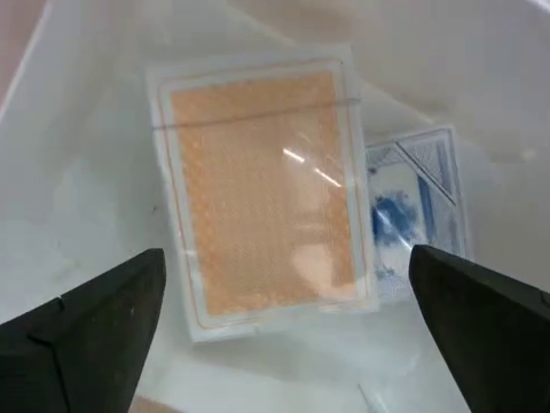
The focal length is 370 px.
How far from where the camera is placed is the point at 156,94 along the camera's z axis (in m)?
0.114

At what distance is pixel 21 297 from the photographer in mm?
156

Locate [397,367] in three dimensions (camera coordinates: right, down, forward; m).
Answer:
(0.058, 0.077, 0.179)

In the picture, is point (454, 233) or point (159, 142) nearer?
point (159, 142)

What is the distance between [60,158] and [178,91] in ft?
0.237

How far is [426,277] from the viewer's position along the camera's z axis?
0.100 metres

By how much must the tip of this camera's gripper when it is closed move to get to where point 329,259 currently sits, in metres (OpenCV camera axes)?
(0.012, 0.000, 0.020)

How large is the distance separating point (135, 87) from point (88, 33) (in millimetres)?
29

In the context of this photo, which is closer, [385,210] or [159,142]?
[159,142]

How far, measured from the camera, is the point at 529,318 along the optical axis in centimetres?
6.8

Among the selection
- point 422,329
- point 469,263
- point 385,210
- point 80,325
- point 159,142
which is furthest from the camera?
point 422,329

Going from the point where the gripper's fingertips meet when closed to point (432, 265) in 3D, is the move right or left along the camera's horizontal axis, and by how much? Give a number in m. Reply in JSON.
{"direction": "right", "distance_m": 0.034}

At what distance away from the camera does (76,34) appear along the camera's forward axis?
147 millimetres

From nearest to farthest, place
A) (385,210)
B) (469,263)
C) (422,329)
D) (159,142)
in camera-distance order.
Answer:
1. (469,263)
2. (159,142)
3. (385,210)
4. (422,329)

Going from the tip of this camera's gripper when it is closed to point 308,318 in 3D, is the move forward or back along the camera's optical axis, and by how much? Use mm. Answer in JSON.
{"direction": "forward", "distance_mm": 22}

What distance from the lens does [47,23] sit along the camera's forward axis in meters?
0.146

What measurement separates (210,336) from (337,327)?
0.232 feet

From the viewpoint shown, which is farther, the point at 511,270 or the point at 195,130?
the point at 511,270

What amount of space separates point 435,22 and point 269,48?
0.075 meters

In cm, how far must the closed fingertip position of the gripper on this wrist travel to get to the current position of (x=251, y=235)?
2.2

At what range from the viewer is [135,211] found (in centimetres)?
15.7

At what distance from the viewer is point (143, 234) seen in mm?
158

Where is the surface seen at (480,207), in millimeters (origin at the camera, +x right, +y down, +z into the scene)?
(94, 0, 173)

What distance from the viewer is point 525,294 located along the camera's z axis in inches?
2.95

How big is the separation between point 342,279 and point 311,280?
0.036 feet

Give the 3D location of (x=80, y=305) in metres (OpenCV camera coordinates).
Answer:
(-0.037, 0.019, 0.069)

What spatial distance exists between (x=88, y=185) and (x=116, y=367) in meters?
0.100
